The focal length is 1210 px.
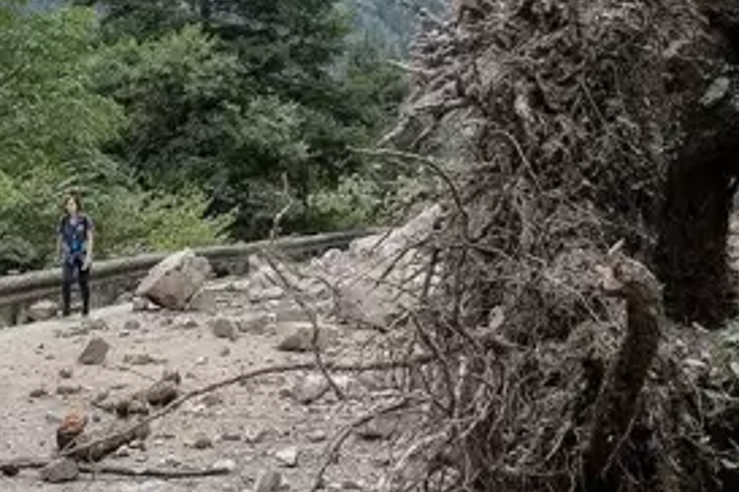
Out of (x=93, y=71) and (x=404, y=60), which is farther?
(x=93, y=71)

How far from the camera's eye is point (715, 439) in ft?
13.5

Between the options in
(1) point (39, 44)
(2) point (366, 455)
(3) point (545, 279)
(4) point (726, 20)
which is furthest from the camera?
(1) point (39, 44)

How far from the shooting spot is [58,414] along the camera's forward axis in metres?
8.54

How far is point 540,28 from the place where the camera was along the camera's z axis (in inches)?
168

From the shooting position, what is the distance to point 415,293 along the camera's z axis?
4317mm

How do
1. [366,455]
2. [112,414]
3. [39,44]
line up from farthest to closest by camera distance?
1. [39,44]
2. [112,414]
3. [366,455]

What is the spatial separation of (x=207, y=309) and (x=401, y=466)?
10.1 metres

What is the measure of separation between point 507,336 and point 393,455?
97cm

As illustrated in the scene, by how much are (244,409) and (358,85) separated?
2330 cm

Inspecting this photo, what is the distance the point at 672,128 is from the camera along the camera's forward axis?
14.5 ft

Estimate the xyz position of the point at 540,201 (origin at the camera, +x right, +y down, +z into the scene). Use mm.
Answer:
(566, -151, 4079)

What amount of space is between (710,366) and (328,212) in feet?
78.6

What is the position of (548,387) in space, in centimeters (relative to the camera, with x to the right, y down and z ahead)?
(56, 45, 387)

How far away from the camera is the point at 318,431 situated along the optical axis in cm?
775

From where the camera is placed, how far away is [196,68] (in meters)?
25.4

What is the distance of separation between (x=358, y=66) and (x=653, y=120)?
28100 millimetres

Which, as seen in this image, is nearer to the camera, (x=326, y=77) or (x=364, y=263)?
(x=364, y=263)

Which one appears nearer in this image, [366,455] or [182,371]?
[366,455]

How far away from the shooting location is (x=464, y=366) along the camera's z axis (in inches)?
163

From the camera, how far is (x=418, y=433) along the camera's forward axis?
4299mm

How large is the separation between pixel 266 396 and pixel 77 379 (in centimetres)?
179

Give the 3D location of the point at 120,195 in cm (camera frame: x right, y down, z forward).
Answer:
(-449, -90, 2148)
